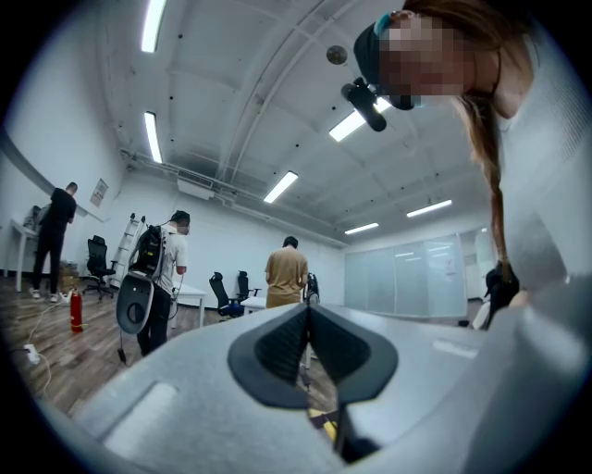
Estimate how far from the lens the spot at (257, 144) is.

2.4 m

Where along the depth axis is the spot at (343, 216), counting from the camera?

4.8 m

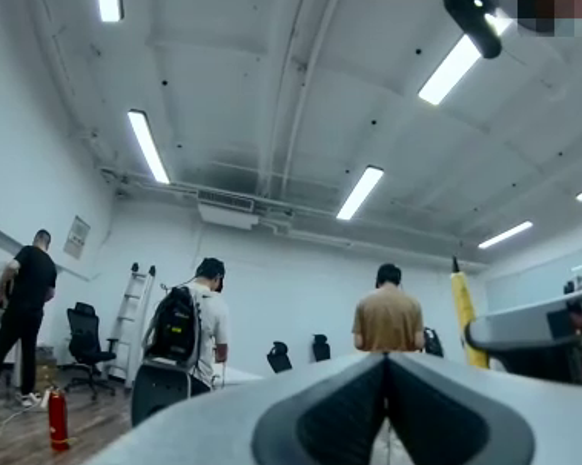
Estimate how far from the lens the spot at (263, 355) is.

3.2 m

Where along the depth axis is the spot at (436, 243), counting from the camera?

4.0 m

